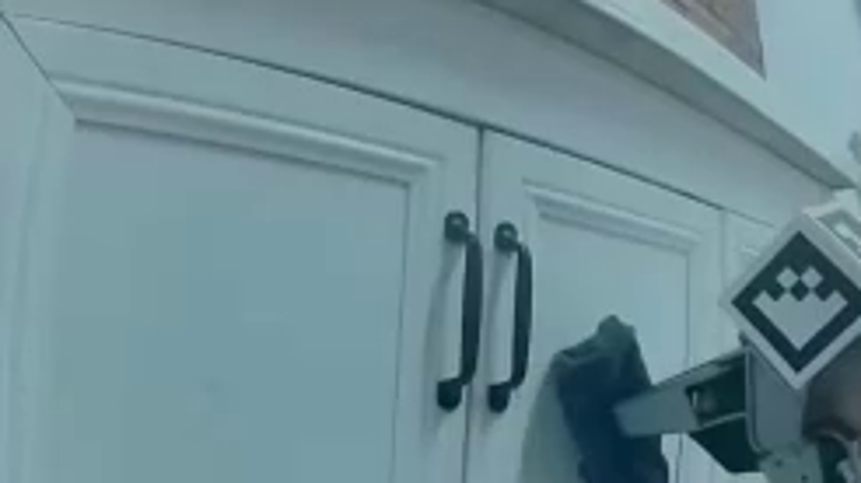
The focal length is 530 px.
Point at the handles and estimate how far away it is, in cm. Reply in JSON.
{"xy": [470, 309], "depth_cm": 33.8}
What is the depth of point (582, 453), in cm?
35.4
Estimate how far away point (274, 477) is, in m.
0.289
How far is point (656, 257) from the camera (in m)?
0.442
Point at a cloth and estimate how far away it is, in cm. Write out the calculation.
Location: (603, 425)
Edge pixels: (579, 463), (660, 441)
Span in pixels = √((660 - 579)² + (463 - 441)²) = 84 px
True span ≈ 5.7 cm
Distance from the camera = focal length · true span / span in pixels = 530 · 5.7 / 84 = 36.0 cm
